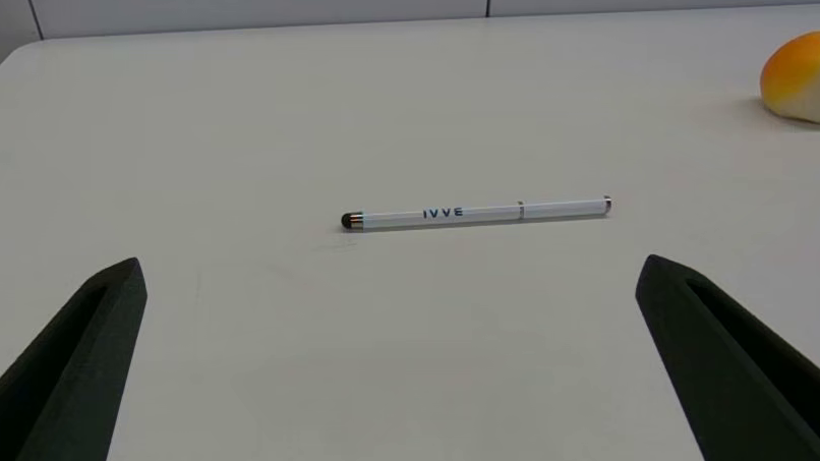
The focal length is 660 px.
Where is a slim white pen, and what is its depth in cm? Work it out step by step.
Position in the image: (587, 208)
Endpoints: (342, 221), (611, 205)
Span in the image = √((611 - 342)² + (221 - 205)²) = 269 px
Real span ≈ 14.1 cm
Distance from the camera = focal length × real span / span in the image = 660 × 14.1 / 269 = 34.6 cm
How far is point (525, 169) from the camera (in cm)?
38.7
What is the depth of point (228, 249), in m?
0.337
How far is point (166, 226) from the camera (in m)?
0.356
